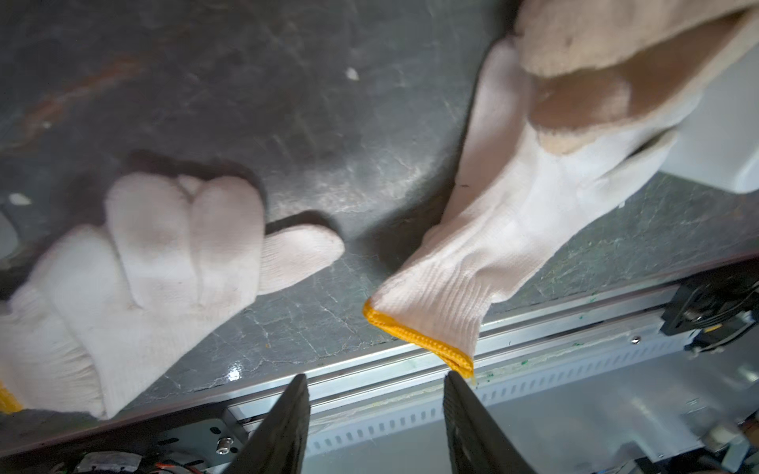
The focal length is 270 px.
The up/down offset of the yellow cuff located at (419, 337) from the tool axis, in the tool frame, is 0.025 metres down.
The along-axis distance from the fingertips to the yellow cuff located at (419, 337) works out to 0.045 metres.
